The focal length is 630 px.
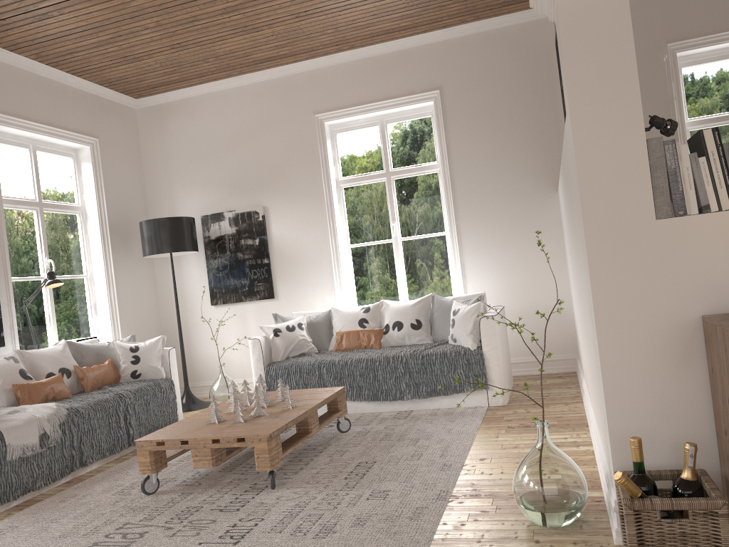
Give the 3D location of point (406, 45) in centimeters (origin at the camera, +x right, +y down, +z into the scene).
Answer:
(38, -206, 569)

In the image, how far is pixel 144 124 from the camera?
21.4ft

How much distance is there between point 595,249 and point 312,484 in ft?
6.08

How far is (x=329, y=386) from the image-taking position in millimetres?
4757

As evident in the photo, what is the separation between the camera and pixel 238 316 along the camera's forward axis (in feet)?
20.6

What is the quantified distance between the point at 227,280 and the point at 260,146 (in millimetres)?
1353

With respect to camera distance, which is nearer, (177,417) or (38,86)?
(177,417)

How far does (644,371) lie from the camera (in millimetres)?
2130

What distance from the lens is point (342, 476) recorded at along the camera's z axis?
128 inches

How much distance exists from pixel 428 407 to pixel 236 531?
7.11 feet

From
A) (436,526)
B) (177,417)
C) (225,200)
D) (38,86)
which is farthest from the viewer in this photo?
(225,200)

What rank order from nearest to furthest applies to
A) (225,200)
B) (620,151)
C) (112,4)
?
(620,151)
(112,4)
(225,200)

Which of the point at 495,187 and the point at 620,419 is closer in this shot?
the point at 620,419

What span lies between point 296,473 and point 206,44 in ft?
12.0

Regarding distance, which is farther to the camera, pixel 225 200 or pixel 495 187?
pixel 225 200

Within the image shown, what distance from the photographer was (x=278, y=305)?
6.15 meters

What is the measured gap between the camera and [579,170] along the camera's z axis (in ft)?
7.13

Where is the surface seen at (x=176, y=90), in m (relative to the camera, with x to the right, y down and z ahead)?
(-1.88, -1.83, 6.31)

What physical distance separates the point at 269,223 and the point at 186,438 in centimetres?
323

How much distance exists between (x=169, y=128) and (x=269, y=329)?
2651 millimetres

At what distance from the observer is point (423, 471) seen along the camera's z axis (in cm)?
318

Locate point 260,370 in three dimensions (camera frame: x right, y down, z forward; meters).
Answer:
(-0.81, 0.76, 4.95)

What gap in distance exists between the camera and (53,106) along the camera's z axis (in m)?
5.42
